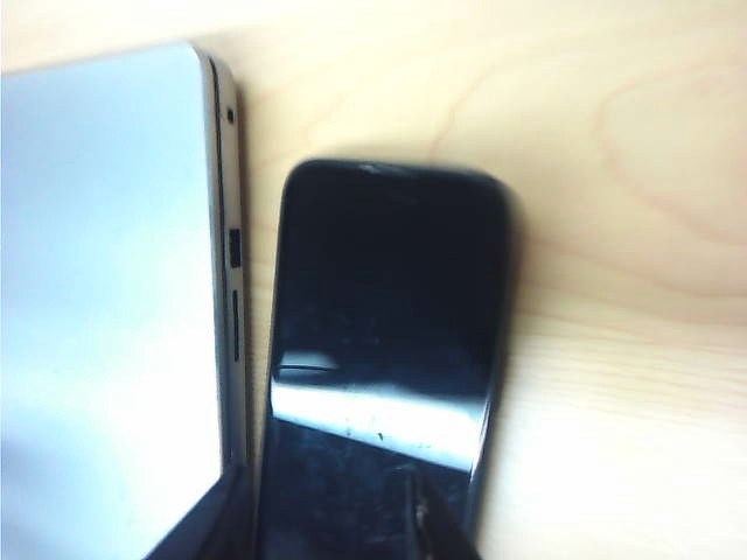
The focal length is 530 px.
Relative to the jaws and in their own frame, the phone seen at (395,253) is 1.2 cm right, 0.5 cm up and 7.7 cm forward.
Moving straight along its axis, the tool tip reaches the level of the silver laptop seen at (125,372) after 9.1 cm.
The left-right offset of the silver laptop seen at (125,372) with respect to the end effector is 9.0 cm left.
